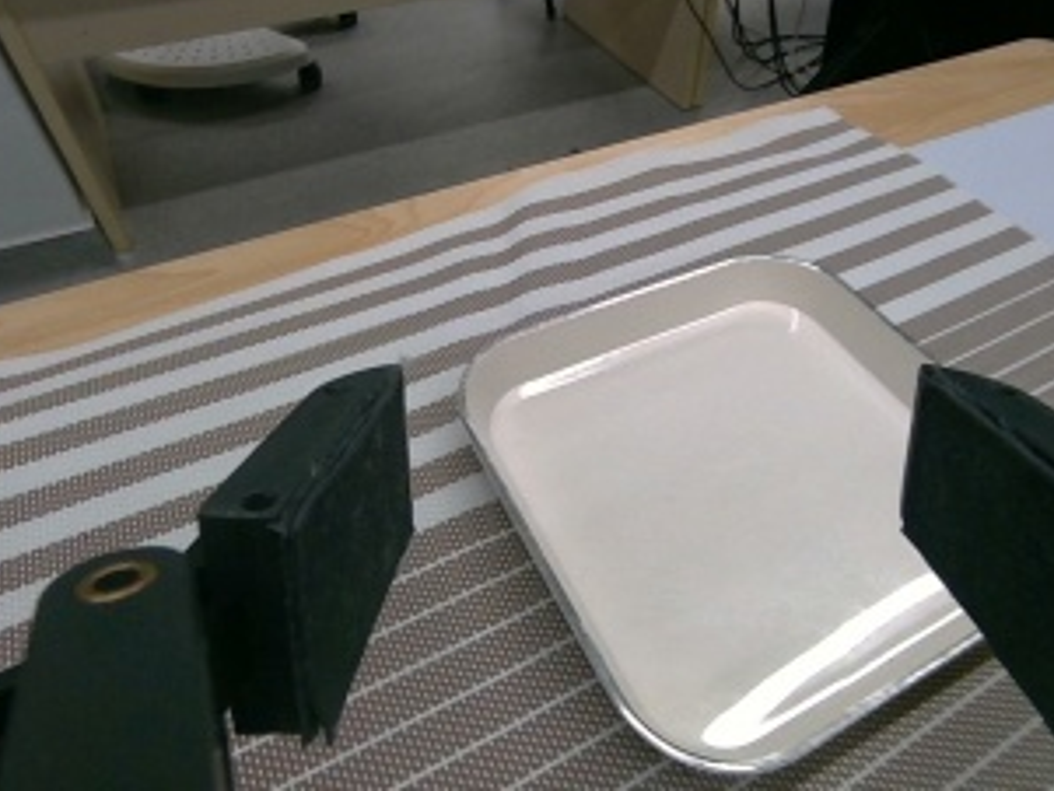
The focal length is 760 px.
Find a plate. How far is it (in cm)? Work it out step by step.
Pixel: (688, 418)
Edges: (645, 293), (857, 715)
Size in pixels = sqrt((857 - 645)^2 + (715 - 293)^2) = 472 px
Physical size ≈ 15.2 cm
Depth = focal length * physical size / size in pixels = 760 * 15.2 / 472 = 24.5 cm
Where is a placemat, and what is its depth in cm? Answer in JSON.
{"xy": [50, 463], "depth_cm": 23.8}
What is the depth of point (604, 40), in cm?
182.7
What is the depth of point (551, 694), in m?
0.194
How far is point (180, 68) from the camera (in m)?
1.469
